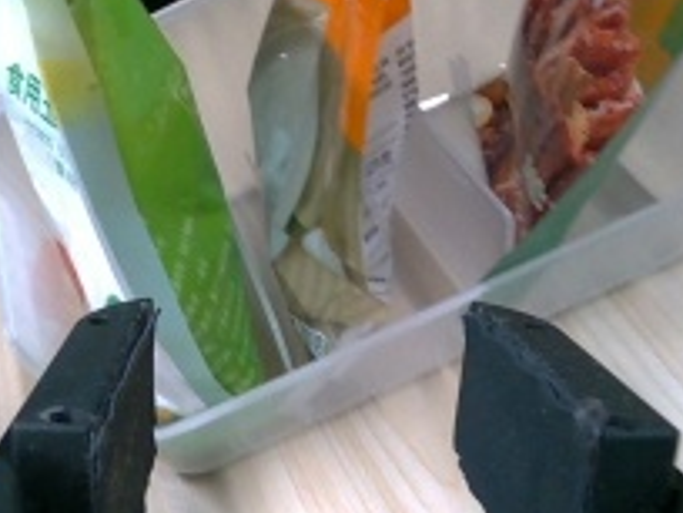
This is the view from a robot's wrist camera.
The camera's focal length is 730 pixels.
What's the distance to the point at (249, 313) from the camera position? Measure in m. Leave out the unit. 0.238
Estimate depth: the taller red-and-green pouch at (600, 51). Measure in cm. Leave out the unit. 21.6
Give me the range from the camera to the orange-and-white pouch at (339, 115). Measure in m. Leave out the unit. 0.200
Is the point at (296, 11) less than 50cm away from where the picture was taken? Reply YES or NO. YES.
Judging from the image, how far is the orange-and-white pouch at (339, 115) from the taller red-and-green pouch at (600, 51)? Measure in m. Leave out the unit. 0.076
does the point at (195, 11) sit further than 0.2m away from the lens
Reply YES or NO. YES.
